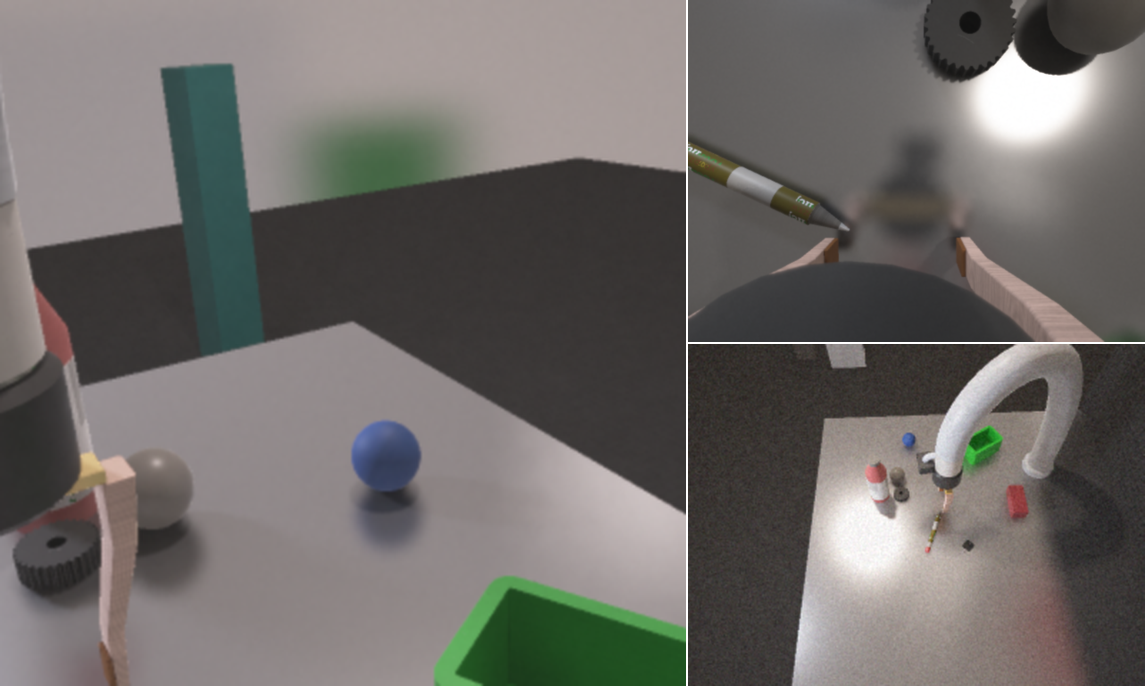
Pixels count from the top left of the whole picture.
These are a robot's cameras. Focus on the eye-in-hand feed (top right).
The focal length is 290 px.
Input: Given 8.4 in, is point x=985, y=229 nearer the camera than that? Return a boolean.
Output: True
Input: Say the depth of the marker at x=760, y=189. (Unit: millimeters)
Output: 151 mm.
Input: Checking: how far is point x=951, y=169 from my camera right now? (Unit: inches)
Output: 6.4 in.
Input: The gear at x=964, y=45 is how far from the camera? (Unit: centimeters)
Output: 14.3 cm.
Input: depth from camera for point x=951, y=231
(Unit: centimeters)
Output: 16.4 cm.
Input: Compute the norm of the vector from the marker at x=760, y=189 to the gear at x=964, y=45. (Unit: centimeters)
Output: 12.8 cm.
